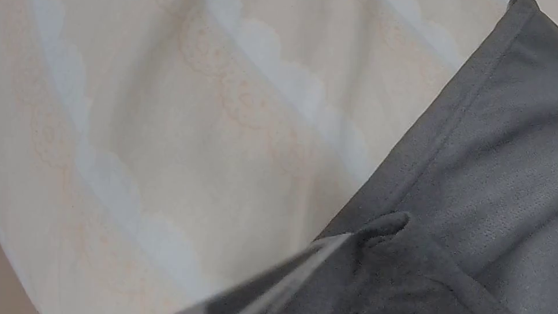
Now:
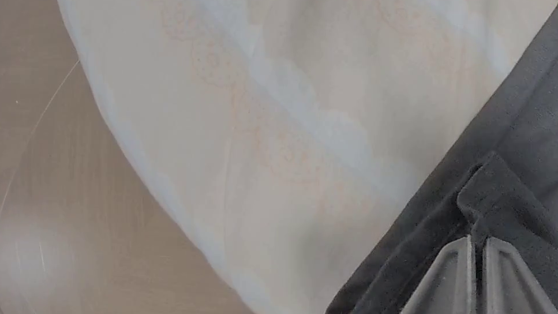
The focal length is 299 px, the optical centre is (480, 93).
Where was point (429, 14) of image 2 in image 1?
[277, 104]
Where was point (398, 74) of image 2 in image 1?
[232, 177]
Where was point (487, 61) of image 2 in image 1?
[341, 164]
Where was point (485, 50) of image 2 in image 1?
[341, 150]
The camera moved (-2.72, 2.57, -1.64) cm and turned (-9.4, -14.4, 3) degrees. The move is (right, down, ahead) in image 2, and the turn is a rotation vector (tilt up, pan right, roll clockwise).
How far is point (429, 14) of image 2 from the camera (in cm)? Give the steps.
Match in image 1: (277, 104)
Lens distortion: too large to triangulate
Depth ≈ 13.5 cm
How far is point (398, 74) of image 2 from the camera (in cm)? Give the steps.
Match in image 1: (232, 177)
Lens distortion: too large to triangulate
Depth ≈ 12.4 cm
